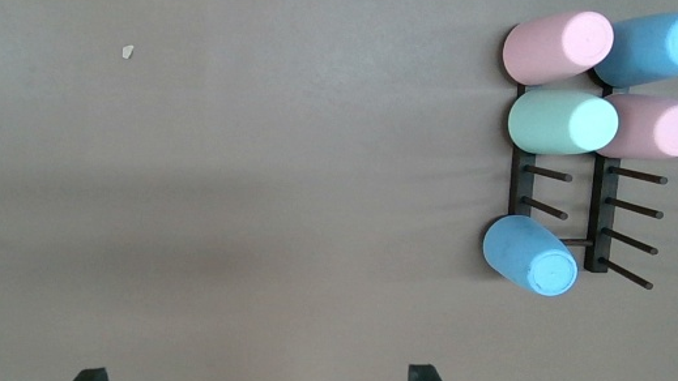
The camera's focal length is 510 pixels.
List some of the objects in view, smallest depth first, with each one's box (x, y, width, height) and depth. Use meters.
- pink plastic cup: [503, 12, 111, 74], 0.499 m
- mint green plastic cup: [508, 90, 110, 65], 0.559 m
- blue plastic cup: [483, 215, 94, 81], 0.567 m
- black cup rack: [508, 76, 160, 214], 0.632 m

